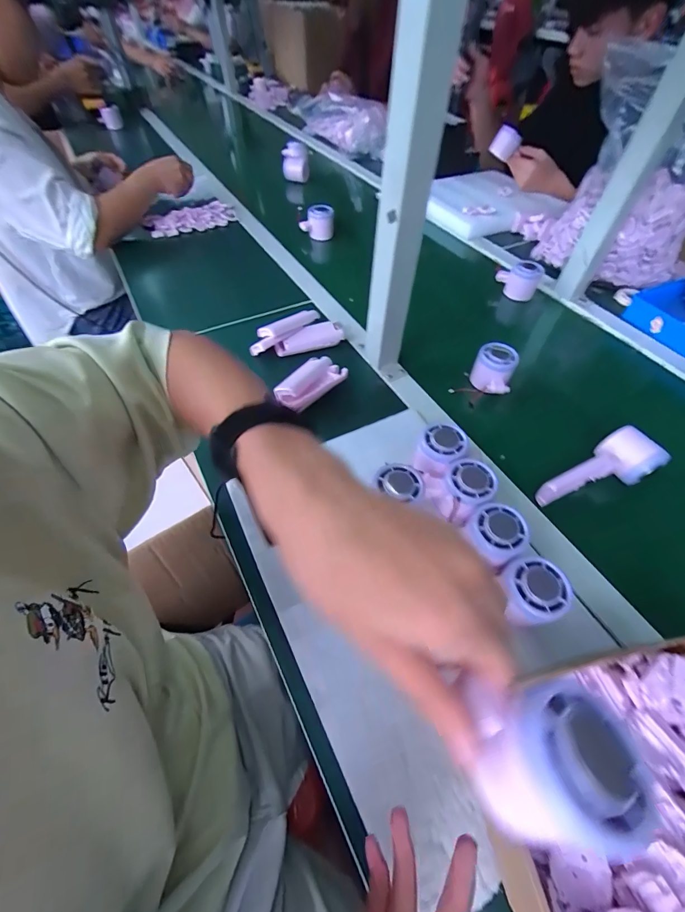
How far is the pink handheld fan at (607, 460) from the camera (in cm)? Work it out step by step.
Endpoints: (541, 507), (649, 438)
Actual size ≈ 15.6 cm
Size in the image = √((649 - 541)² + (507 - 438)²) = 128 px
Focal length ≈ 360 px
Distance = focal length · actual size / size in the image = 360 · 15.6 / 128 = 43.9 cm
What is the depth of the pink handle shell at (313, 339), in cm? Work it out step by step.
Endpoints: (274, 347), (343, 330)
Actual size ≈ 11.7 cm
Size in the image = √((343 - 274)² + (347 - 330)²) = 71 px
Distance = focal length · actual size / size in the image = 360 · 11.7 / 71 = 59.3 cm
